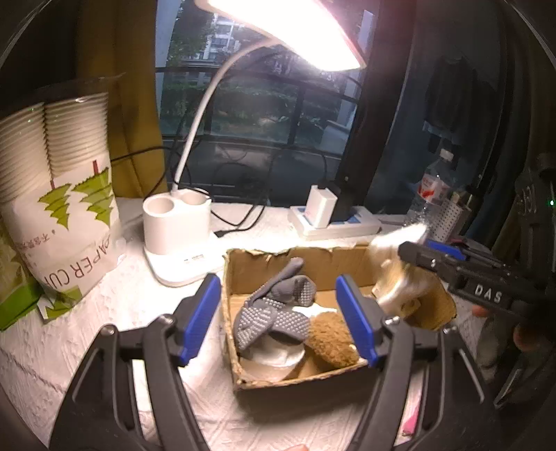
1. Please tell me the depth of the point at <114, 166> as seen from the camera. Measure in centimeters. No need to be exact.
27 cm
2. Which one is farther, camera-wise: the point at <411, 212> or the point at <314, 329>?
the point at <411, 212>
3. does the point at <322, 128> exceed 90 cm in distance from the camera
no
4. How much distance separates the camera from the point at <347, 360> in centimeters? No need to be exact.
13 cm
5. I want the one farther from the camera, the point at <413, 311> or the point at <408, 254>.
the point at <413, 311>
